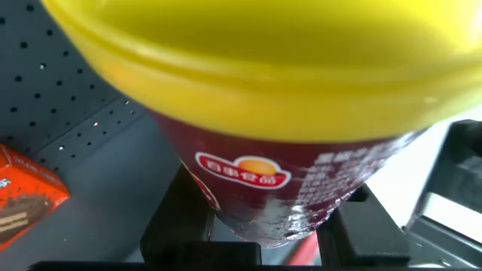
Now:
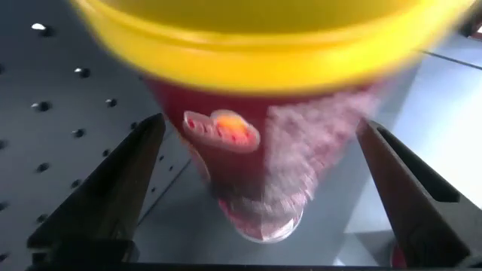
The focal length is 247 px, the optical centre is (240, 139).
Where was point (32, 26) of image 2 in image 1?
out of view
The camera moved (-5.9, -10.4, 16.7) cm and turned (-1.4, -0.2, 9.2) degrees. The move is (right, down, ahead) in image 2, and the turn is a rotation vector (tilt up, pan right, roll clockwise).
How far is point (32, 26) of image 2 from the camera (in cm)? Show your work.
In image 1: out of view, so can't triangulate
Depth ≈ 10.1 cm
